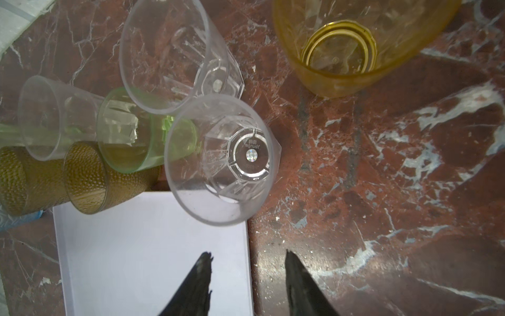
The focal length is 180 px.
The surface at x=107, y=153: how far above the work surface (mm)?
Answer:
75 mm
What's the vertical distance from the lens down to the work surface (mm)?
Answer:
196 mm
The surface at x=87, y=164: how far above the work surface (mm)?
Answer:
69 mm
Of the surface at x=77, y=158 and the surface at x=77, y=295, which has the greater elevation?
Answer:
the surface at x=77, y=158
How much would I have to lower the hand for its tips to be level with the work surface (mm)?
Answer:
110 mm
